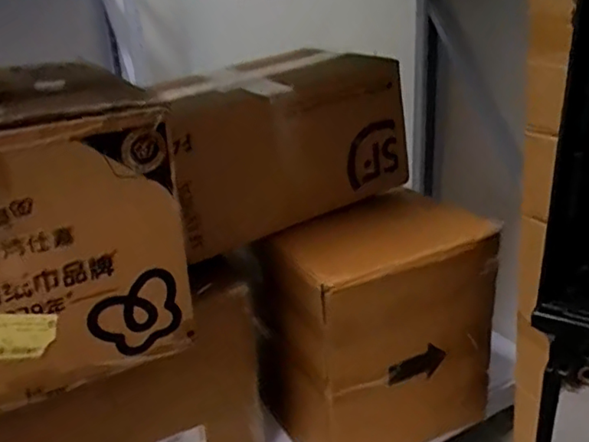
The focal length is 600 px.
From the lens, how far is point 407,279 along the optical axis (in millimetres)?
833

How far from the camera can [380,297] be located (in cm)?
83.2

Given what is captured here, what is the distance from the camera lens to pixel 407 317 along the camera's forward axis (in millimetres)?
859

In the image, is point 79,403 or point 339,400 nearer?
point 79,403

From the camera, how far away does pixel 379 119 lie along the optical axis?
93.2 cm

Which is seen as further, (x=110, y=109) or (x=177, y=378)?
(x=177, y=378)

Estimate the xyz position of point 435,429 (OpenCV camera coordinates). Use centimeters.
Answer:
(22.4, 33.1, 95.6)

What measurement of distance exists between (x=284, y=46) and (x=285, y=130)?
59.4 centimetres

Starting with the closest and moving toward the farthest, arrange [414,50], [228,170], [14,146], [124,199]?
1. [14,146]
2. [124,199]
3. [228,170]
4. [414,50]

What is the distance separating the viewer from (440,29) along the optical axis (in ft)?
4.14

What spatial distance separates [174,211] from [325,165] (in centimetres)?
31.4

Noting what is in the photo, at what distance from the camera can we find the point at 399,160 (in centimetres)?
99.3

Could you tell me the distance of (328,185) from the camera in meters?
0.93

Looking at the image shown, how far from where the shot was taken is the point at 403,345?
34.45 inches

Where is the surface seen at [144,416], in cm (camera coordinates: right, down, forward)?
(-20.3, 26.4, 81.8)

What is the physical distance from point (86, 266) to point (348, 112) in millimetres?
453

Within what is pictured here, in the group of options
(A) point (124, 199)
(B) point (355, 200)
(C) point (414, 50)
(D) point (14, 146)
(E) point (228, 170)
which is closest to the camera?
(D) point (14, 146)

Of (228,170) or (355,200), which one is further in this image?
(355,200)

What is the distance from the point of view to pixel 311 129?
2.900 feet

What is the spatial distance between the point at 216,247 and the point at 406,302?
28.4 centimetres

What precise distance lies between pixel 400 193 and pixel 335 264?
16.9cm

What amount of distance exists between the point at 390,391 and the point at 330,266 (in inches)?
8.19

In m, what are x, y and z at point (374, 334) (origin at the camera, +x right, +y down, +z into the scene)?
(0.113, 0.161, 0.854)
